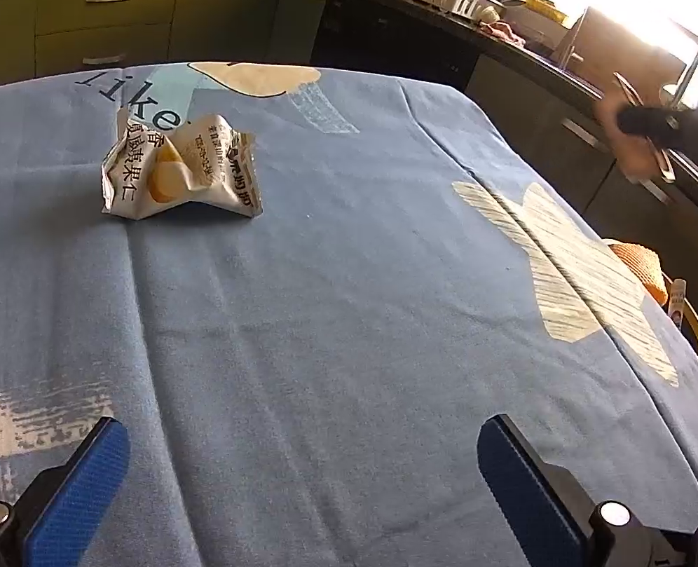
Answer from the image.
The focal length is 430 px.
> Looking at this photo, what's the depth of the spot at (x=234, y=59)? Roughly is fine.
142 cm from the camera.
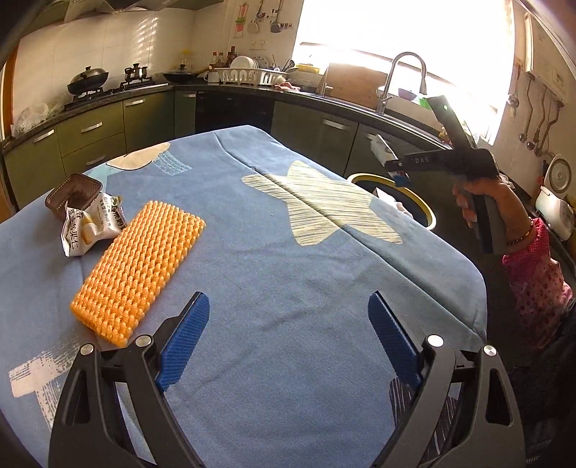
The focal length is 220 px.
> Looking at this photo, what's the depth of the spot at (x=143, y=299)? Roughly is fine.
13 cm from the camera.
